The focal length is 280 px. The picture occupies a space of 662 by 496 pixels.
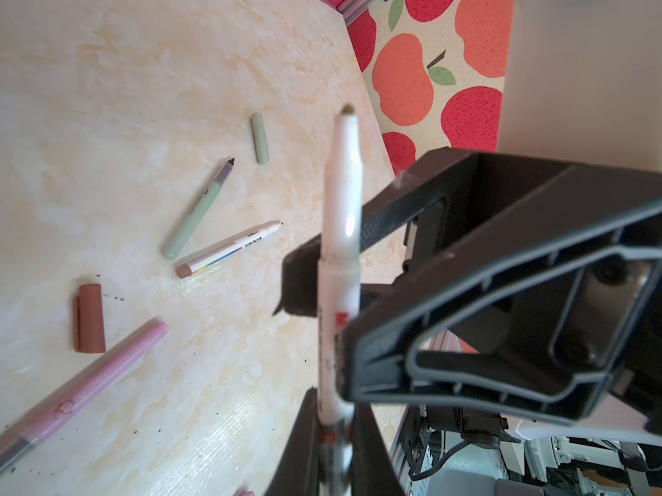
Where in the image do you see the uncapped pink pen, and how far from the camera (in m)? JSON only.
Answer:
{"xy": [98, 380], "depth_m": 0.177}

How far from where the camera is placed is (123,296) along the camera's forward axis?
20.3 cm

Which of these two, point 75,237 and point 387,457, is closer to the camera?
point 387,457

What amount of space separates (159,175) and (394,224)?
23.2cm

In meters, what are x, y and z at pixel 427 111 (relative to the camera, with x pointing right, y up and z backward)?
(0.226, 0.300, -0.644)

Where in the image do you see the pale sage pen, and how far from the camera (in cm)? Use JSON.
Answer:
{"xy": [195, 209], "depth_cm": 24.8}

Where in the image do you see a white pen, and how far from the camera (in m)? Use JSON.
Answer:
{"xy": [340, 205], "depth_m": 0.057}

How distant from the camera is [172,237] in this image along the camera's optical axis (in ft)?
0.766

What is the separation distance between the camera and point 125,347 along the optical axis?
193mm

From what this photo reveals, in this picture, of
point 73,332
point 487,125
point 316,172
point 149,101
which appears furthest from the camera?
point 487,125

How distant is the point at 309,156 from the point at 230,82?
13.5 centimetres

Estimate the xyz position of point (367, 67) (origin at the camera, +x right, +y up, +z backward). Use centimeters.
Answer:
(9.1, 42.0, -68.5)

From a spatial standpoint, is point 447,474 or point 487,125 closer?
point 447,474

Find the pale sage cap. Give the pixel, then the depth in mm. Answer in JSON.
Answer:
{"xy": [260, 137], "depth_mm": 327}

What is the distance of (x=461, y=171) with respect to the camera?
0.097 m

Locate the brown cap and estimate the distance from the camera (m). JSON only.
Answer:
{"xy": [88, 317], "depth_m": 0.178}

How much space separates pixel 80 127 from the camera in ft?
0.661

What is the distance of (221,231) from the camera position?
0.898ft

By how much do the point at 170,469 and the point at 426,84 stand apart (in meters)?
0.737

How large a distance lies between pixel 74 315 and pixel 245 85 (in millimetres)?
282

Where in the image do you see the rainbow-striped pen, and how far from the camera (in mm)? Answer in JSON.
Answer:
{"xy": [229, 249], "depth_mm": 265}

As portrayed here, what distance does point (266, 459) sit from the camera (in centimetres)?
26.3

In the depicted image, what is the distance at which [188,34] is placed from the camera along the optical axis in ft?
0.950
